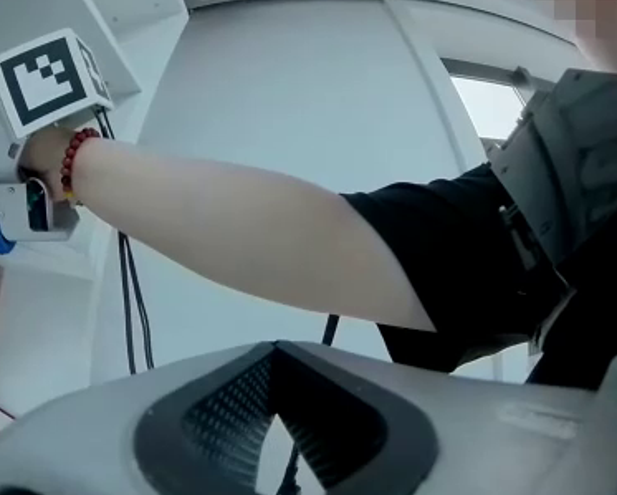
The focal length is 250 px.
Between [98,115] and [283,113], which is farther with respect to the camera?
[283,113]

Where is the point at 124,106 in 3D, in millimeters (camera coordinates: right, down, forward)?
(-303, -235, 312)

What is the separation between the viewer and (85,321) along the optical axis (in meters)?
0.243

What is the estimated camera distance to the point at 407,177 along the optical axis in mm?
679

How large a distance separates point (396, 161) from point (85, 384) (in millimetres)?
826

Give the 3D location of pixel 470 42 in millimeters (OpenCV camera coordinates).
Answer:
(1036, -1188, 1128)

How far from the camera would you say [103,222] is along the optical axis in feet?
0.888

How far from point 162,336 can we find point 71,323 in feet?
1.074

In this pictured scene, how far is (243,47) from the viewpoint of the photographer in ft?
2.781

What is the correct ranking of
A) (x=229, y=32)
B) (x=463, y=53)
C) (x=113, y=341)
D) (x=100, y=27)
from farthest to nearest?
(x=463, y=53) > (x=229, y=32) > (x=113, y=341) > (x=100, y=27)

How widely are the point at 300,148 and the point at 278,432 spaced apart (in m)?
0.734

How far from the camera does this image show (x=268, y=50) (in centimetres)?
83.7

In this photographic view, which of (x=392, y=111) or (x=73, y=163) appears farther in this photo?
(x=392, y=111)

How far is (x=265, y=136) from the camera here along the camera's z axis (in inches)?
27.87

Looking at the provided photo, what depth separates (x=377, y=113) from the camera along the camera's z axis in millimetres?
744

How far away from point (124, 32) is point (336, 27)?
0.906m

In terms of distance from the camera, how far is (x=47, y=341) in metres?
0.229

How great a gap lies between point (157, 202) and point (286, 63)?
94.3 cm

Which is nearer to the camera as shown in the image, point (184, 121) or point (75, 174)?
point (75, 174)

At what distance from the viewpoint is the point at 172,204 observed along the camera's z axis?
149 mm

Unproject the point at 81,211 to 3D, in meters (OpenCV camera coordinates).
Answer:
(-0.313, -0.045, 0.262)

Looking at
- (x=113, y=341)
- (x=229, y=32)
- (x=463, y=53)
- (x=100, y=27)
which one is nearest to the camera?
(x=100, y=27)

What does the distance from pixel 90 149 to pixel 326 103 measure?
2.507 ft
